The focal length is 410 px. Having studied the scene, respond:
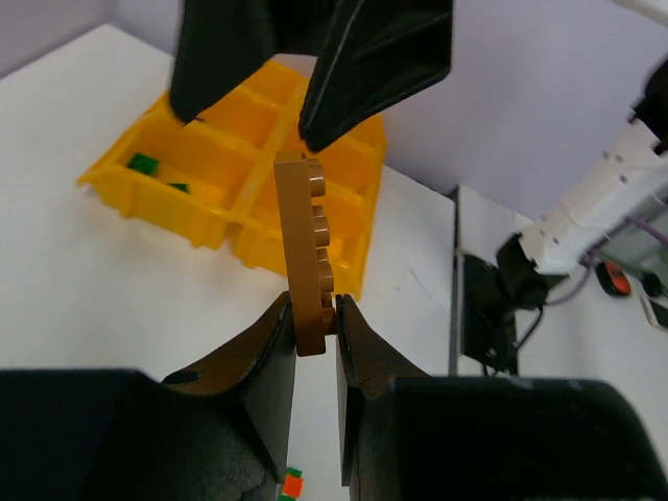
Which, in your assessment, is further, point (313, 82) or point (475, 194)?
point (475, 194)

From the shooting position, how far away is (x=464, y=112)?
715mm

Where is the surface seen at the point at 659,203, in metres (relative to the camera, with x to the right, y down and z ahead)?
(0.601, -0.092, 0.742)

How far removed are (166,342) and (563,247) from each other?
1.515ft

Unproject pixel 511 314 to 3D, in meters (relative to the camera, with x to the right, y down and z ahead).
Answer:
(0.267, 0.092, 0.606)

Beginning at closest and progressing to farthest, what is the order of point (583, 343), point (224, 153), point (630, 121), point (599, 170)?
point (630, 121) → point (599, 170) → point (224, 153) → point (583, 343)

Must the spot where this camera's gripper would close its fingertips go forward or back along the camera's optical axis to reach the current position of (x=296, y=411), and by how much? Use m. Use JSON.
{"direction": "back", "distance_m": 0.105}

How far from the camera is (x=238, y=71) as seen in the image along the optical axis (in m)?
0.193

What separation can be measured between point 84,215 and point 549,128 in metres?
0.729

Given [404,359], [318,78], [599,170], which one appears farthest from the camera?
[599,170]

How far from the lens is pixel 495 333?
1.991ft

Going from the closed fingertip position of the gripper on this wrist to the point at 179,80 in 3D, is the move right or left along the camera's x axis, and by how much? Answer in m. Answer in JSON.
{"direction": "left", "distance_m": 0.058}

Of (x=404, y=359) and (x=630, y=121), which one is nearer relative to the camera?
(x=404, y=359)

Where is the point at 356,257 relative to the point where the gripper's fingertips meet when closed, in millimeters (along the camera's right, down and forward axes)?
(37, -12, 391)

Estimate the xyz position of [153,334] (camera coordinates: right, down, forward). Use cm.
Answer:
(-18.5, 8.4, 42.0)

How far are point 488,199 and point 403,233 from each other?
0.267 m

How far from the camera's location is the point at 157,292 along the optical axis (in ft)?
1.471

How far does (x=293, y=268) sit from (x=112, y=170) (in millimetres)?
388

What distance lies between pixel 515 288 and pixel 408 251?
17.4cm

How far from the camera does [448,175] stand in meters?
0.814

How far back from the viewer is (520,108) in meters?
0.692

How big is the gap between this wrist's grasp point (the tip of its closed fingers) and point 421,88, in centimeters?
10.0

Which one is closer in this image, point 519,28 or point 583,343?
point 519,28

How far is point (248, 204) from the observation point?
18.61 inches

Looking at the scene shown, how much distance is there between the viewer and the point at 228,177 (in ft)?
1.805

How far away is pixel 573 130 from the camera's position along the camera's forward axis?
27.70 inches

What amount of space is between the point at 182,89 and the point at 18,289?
345 millimetres
